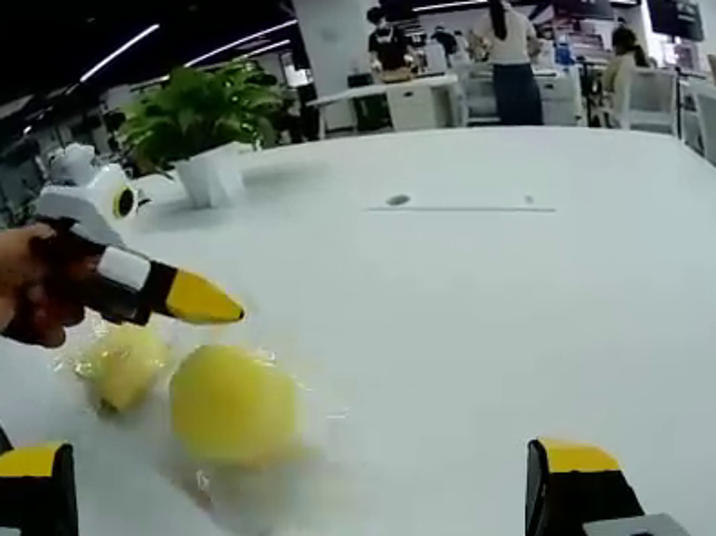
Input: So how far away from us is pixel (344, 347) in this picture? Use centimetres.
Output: The camera sees pixel (344, 347) at a depth of 33.5 cm.
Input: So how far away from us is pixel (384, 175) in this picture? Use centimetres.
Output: The camera sees pixel (384, 175) at a depth of 75.6 cm.
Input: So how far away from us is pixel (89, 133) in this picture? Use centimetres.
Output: The camera sees pixel (89, 133) at a depth of 491.6 cm.
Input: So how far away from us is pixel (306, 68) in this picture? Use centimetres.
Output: The camera sees pixel (306, 68) at a depth of 537.5 cm.
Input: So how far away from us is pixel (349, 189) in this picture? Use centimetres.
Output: The camera sees pixel (349, 189) at a depth of 71.9 cm.
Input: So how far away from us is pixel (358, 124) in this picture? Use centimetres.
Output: The camera sees pixel (358, 124) at a depth of 410.3 cm.
